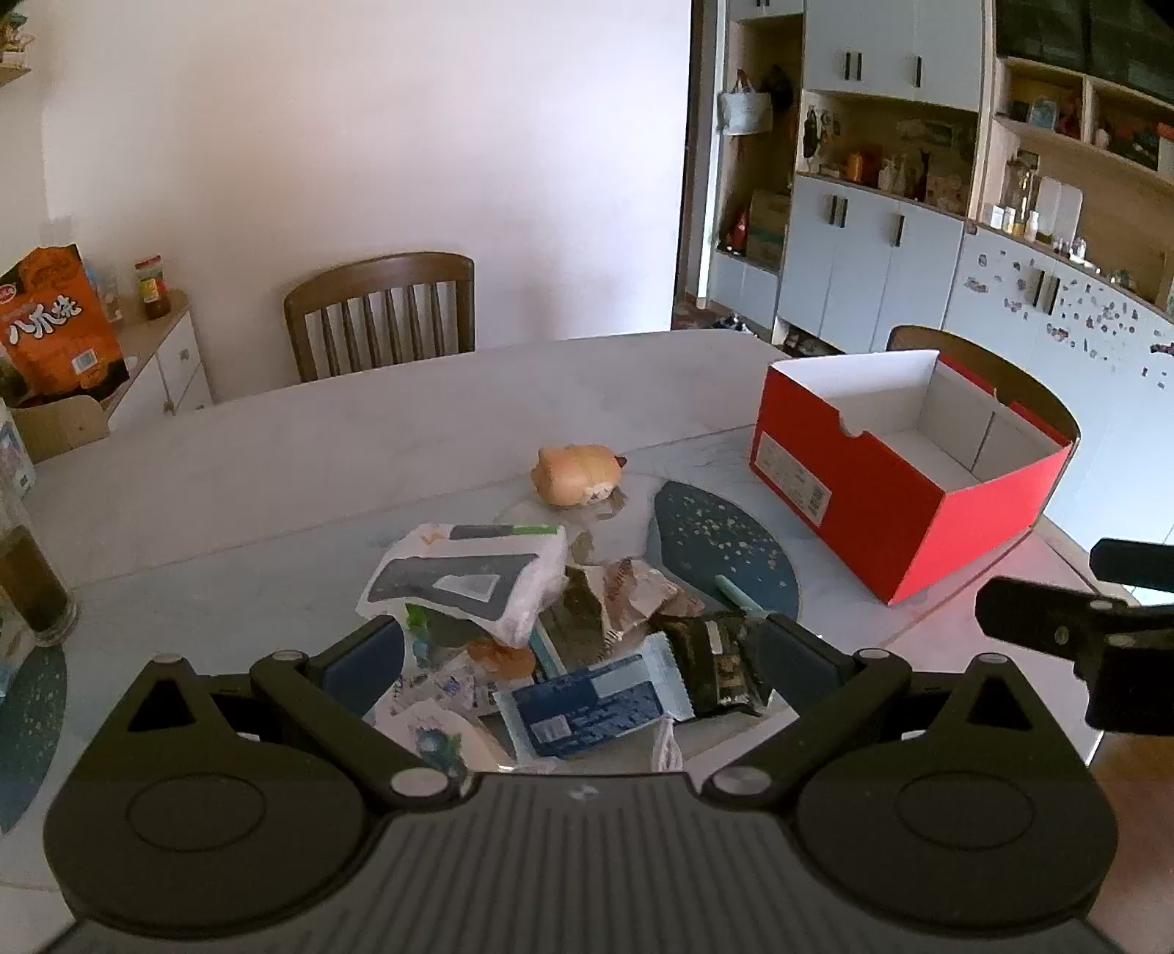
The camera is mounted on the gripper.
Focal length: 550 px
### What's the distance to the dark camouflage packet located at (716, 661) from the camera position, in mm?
298 mm.

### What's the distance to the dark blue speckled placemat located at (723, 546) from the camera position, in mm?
427 mm.

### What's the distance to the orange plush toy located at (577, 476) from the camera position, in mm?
436 mm.

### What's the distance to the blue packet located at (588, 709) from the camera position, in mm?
279 mm.

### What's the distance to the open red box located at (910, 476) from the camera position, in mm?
330 mm.

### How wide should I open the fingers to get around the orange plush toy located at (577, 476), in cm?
5.0 cm.

